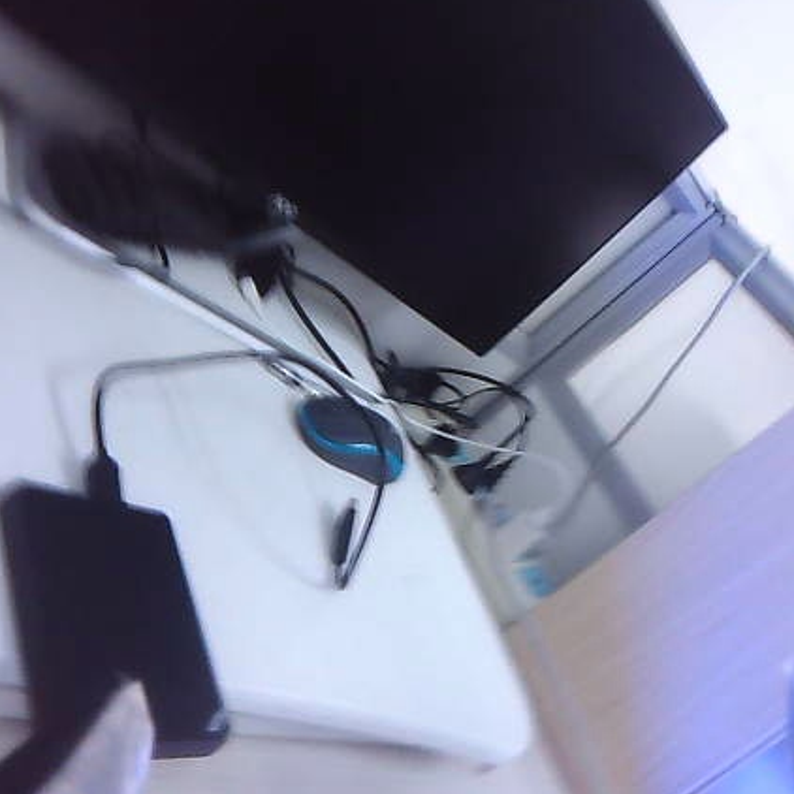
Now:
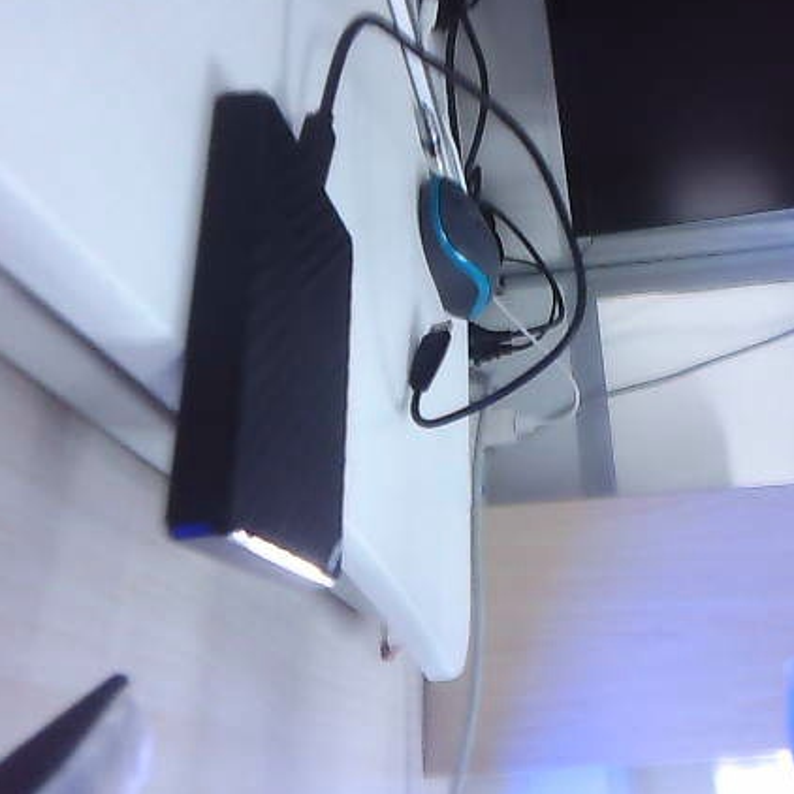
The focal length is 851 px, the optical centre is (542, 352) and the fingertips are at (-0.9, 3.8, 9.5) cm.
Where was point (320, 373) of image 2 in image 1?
[156, 613]
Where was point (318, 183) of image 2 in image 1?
[117, 501]
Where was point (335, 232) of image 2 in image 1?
[146, 522]
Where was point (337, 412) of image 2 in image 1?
[188, 630]
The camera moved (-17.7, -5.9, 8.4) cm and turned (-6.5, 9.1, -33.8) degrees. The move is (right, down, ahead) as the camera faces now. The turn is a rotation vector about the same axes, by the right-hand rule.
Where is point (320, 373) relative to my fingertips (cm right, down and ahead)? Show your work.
In image 1: (156, 613)
Lens distortion: small
Without the rotation = (156, 613) rotated by (6.5, -9.1, 33.8) degrees = (-70, 217)
Disparity in x = -70 - 320 = -390 px
Pixels from centre = -70 - 542 = -612 px
Depth = (focal length * move right - pixels from centre * move ahead) / disparity = (851 * (-17.7) - (-612) * 8.4) / (-390) = (-15062.7 - (-5140.8)) / (-390) = -9921.9 / (-390) = 25.4 cm
Right of the camera = (x - centre x) * depth / focal length = (320 - 542) * 25.4 / 851 = -6.6 cm
Down from the camera = (y - centre y) * depth / focal length = (373 - 352) * 25.4 / 851 = 0.6 cm
From the fingertips = (right, down, depth) - fingertips = (-6.6, 0.6, 25.4) - (-0.9, 3.8, 9.5) = (-5.7, -3.2, 15.9) cm
Would closing now pinch that exact spot? no
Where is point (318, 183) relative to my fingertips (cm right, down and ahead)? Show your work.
In image 1: (117, 501)
Lens distortion: small
Without the rotation = (117, 501) rotated by (6.5, -9.1, 33.8) degrees = (-47, 89)
Disparity in x = -47 - 318 = -365 px
Pixels from centre = -47 - 542 = -589 px
Depth = (focal length * move right - pixels from centre * move ahead) / disparity = (851 * (-17.7) - (-589) * 8.4) / (-365) = (-15062.7 - (-4947.6)) / (-365) = -10115.1 / (-365) = 27.7 cm
Right of the camera = (x - centre x) * depth / focal length = (318 - 542) * 27.7 / 851 = -7.3 cm
Down from the camera = (y - centre y) * depth / focal length = (183 - 352) * 27.7 / 851 = -5.5 cm
From the fingertips = (right, down, depth) - fingertips = (-7.3, -5.5, 27.7) - (-0.9, 3.8, 9.5) = (-6.4, -9.3, 18.2) cm
Would closing now pinch that exact spot? no
